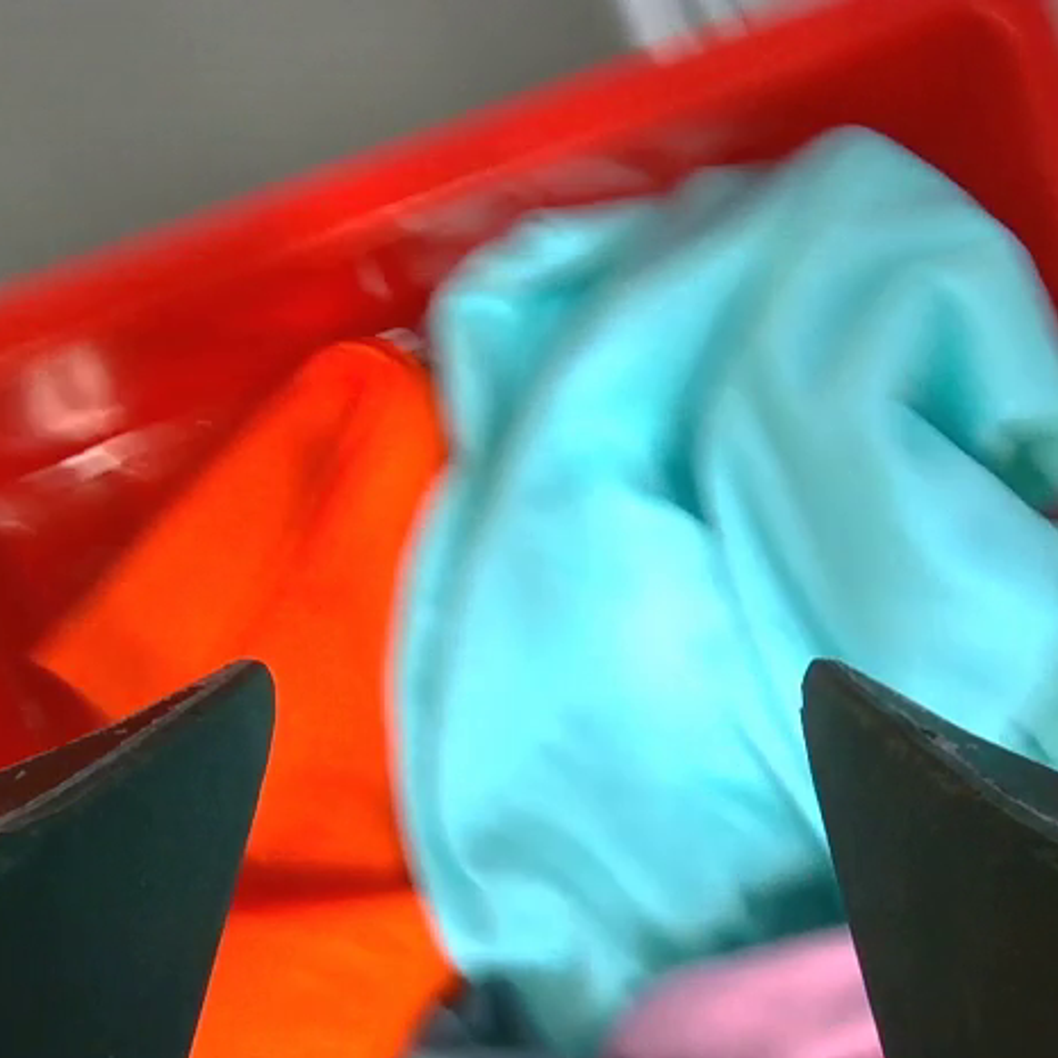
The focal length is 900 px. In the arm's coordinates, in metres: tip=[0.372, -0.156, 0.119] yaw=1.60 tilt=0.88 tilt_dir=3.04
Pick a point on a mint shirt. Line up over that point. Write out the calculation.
Mint shirt: pixel (740, 524)
Spot straight below the gripper: (499, 640)
Error right in the picture ≈ 0.053 m
Error up in the picture ≈ 0.026 m
Picture right, in the arm's axes = (cos(yaw), sin(yaw)) = (cos(1.60), sin(1.60)) = (-0.029, 1.000)
Picture up, in the arm's axes = (-sin(yaw), cos(yaw)) = (-1.000, -0.029)
Move = error right × picture right + error up × picture up = 0.053 × (-0.029, 1.000) + 0.026 × (-1.000, -0.029) = (-0.028, 0.052) m
New position = tip + move = (0.372, -0.156) + (-0.028, 0.052) = (0.344, -0.104) m
Distance to move = √((-0.028)² + 0.052²) = 0.059 m
Already lined up (within 0.02 m)? 0.059 ≥ 0.02, so no
